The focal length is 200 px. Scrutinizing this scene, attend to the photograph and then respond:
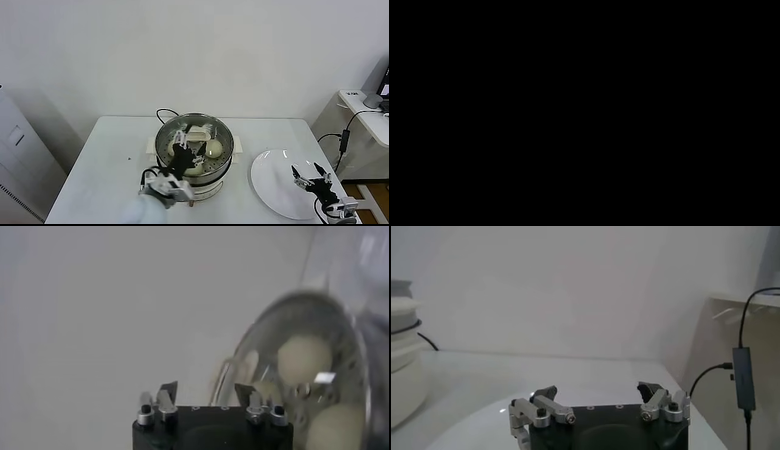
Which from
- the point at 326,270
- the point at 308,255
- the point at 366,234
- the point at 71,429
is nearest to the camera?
the point at 71,429

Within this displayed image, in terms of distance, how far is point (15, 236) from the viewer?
513 millimetres

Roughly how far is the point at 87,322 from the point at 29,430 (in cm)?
28.4

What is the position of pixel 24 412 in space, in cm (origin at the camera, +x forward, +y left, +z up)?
(47.8, 40.4, -17.7)

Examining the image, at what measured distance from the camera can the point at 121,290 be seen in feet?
1.83

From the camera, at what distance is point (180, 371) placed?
0.57m

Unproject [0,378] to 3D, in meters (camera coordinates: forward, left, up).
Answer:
(0.476, 0.455, -0.094)

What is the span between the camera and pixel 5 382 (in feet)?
1.56

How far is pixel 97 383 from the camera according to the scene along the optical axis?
0.52 metres

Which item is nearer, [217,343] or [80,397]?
[80,397]

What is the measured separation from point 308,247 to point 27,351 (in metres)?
0.93

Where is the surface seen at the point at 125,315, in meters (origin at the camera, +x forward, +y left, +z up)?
(0.553, 0.189, 0.060)

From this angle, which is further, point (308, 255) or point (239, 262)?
point (308, 255)

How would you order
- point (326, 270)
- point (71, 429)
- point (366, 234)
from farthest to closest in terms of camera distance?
point (326, 270), point (366, 234), point (71, 429)

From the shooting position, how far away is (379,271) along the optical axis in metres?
0.45

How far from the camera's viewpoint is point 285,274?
0.69 m

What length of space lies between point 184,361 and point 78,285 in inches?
13.71

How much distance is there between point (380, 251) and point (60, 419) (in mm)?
871

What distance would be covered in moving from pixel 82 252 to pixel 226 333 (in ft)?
1.50

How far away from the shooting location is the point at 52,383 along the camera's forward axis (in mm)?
498

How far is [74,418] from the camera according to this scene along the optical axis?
1.640 ft

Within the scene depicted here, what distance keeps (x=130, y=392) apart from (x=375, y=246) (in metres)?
0.72

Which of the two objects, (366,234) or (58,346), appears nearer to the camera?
(58,346)
